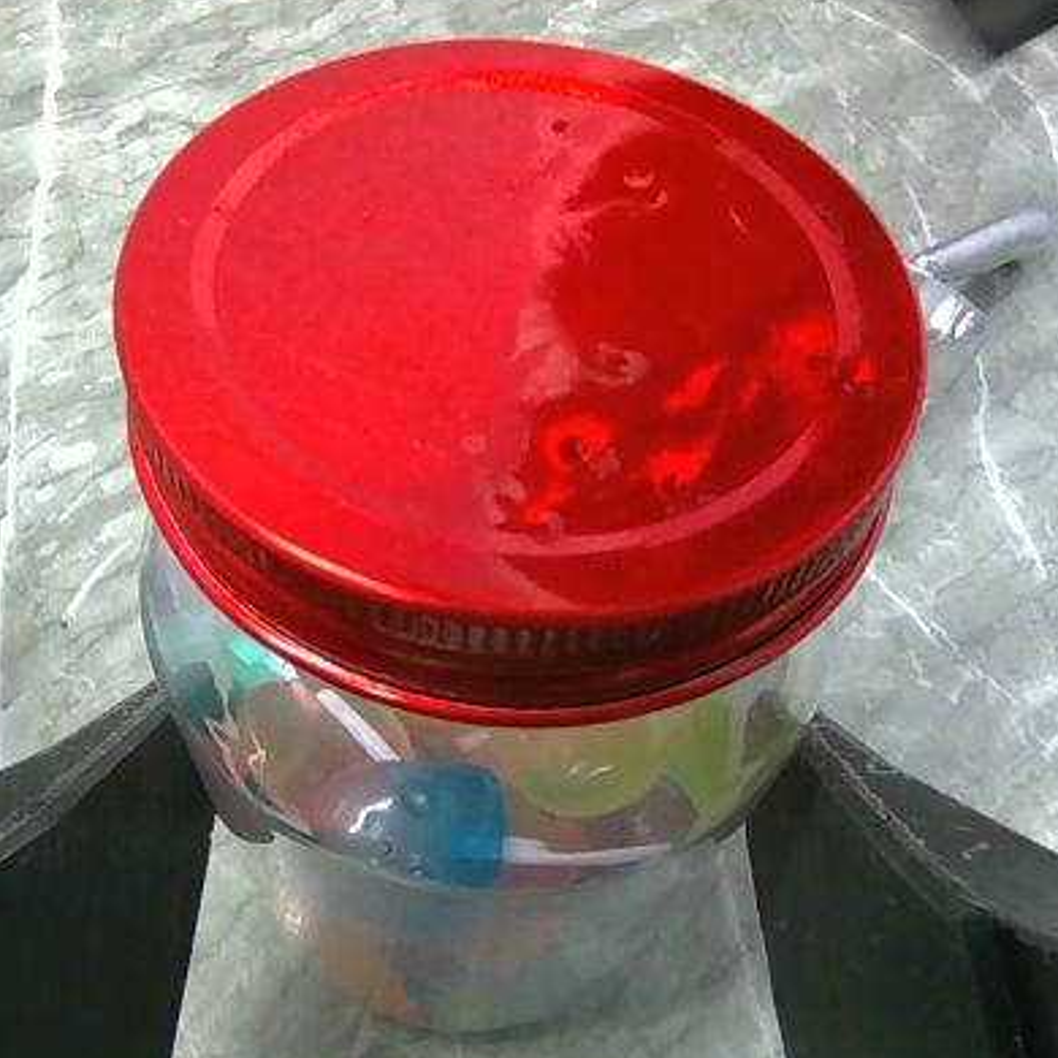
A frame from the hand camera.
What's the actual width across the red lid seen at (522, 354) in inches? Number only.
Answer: 2.3
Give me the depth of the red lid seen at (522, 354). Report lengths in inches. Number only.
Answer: 3.0
